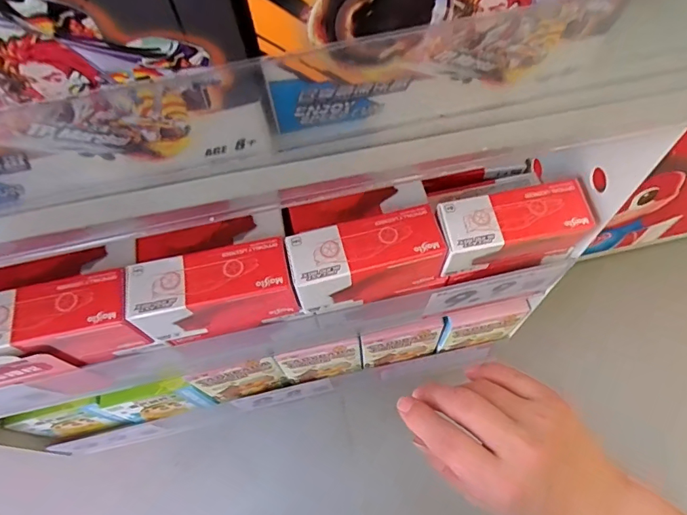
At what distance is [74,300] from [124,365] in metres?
0.064

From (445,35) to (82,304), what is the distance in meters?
0.222

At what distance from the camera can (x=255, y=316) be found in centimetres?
27.7

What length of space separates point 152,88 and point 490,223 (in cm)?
18.8

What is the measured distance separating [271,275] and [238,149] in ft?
0.338

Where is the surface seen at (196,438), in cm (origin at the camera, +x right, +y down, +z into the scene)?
(-18.3, 22.8, 59.3)

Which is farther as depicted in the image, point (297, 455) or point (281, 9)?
point (297, 455)

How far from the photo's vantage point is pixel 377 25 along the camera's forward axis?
13.2cm

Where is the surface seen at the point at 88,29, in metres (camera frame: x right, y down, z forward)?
(-0.060, -0.054, 0.115)

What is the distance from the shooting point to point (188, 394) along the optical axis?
1.364ft

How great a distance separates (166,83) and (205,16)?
0.022 m

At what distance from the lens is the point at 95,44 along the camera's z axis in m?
0.119

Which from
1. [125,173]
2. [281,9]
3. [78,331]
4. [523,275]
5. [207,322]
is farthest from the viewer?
[523,275]

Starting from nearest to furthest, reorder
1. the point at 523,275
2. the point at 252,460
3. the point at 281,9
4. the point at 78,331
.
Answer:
1. the point at 281,9
2. the point at 78,331
3. the point at 523,275
4. the point at 252,460

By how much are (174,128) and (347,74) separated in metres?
0.056

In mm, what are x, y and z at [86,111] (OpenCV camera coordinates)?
(-71, -41, 134)

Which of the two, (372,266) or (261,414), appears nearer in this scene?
(372,266)

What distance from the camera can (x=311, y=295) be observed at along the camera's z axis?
261mm

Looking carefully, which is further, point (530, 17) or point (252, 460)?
point (252, 460)

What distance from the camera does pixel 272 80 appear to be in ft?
0.479

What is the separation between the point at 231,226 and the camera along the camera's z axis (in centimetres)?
28.3

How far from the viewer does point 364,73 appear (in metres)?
0.149

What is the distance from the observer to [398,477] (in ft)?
1.910
